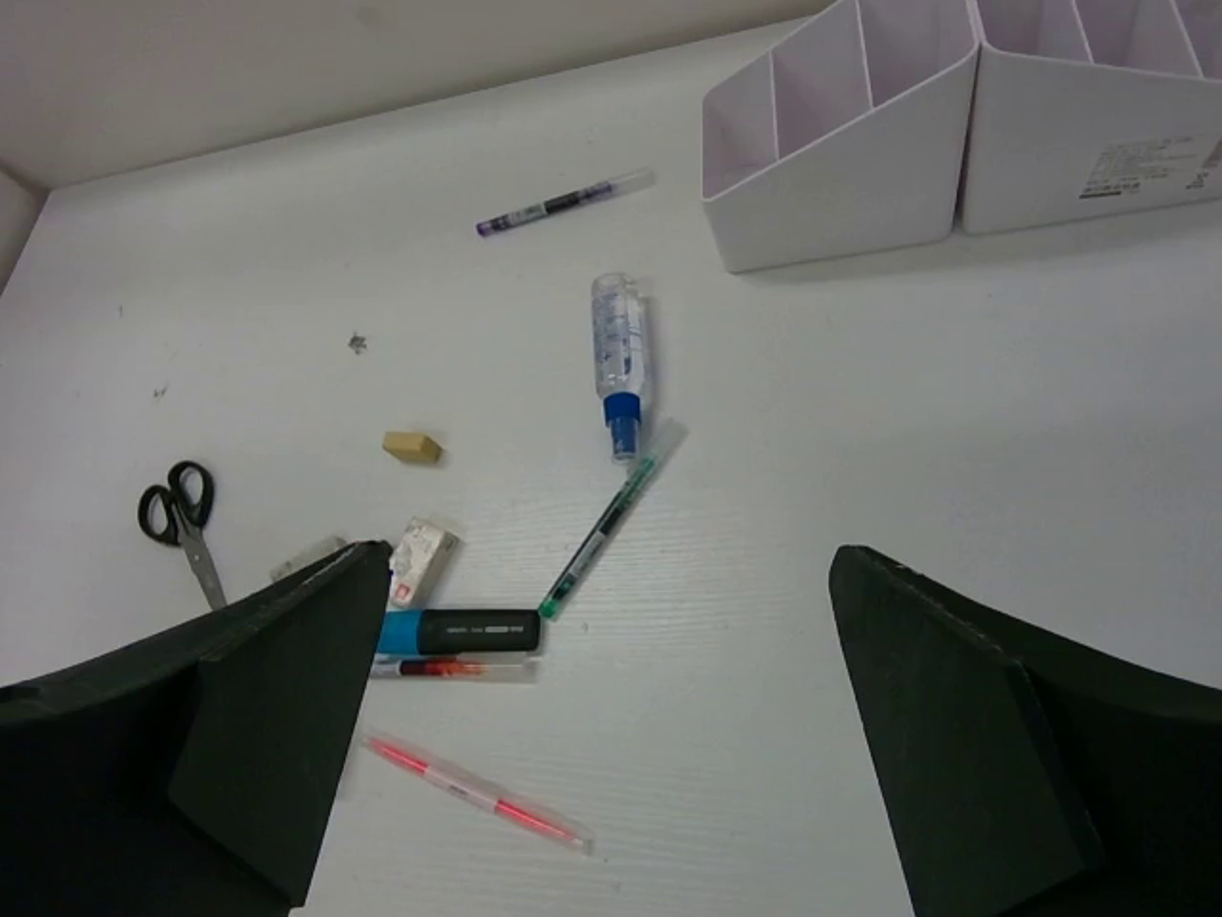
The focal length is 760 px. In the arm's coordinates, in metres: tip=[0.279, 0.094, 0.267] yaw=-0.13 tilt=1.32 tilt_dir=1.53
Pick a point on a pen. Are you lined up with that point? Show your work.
Pen: pixel (669, 438)
Where the gripper would land if it went straight down: (777, 718)
Error right in the image ≈ -0.051 m
Error up in the image ≈ 0.166 m
Image right, in the arm's axes = (cos(yaw), sin(yaw)) = (cos(-0.13), sin(-0.13)) = (0.992, -0.130)
Image up, in the arm's axes = (-sin(yaw), cos(yaw)) = (0.130, 0.992)
Move = error right × image right + error up × image up = -0.051 × (0.992, -0.130) + 0.166 × (0.130, 0.992) = (-0.029, 0.171) m
Target = tip + move = (0.279, 0.094) + (-0.029, 0.171) = (0.250, 0.265) m
Length of the move = √((-0.029)² + 0.171²) = 0.173 m
Lined up (within 0.02 m)? 0.173 ≥ 0.02, so no
